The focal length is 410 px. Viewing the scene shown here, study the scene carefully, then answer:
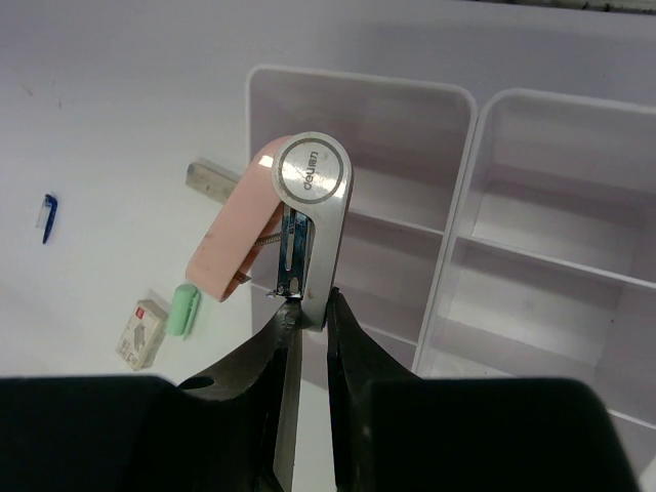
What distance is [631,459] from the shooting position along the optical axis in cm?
16.1

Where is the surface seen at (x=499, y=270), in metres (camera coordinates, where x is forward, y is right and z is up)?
(0.246, 0.103, -0.013)

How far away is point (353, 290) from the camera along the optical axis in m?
0.283

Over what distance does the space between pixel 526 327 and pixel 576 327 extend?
0.026m

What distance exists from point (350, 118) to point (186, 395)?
0.179 meters

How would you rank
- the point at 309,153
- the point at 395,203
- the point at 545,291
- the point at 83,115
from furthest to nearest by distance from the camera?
the point at 83,115 > the point at 395,203 > the point at 545,291 > the point at 309,153

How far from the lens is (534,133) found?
153 mm

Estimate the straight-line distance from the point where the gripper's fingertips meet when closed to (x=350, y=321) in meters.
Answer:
0.040

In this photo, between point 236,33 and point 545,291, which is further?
point 236,33

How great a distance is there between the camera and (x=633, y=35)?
0.228m

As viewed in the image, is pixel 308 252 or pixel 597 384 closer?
pixel 308 252

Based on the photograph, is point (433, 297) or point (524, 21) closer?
point (433, 297)

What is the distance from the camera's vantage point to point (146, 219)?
36.2 cm

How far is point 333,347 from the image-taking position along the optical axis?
0.314 feet

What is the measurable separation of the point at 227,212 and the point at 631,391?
190 mm

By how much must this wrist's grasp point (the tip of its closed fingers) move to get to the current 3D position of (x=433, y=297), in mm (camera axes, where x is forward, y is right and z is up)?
(17, 47, -1)

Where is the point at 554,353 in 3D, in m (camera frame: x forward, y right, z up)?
(0.234, 0.131, -0.061)

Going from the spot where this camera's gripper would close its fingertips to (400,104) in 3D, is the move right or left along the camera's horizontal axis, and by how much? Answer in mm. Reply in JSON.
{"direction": "right", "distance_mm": 33}

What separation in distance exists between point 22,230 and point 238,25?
31.8cm

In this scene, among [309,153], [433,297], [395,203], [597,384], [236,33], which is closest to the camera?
[309,153]

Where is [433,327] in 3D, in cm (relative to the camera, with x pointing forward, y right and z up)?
(17.2, 4.4, -3.3)

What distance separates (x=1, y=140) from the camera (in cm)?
44.6

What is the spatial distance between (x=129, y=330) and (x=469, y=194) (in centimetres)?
30.9

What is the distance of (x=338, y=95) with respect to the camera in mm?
171

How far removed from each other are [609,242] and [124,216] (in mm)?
377

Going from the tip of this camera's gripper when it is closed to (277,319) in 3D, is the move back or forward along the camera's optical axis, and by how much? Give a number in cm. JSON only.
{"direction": "back", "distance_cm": 3.5}

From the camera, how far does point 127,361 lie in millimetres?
345
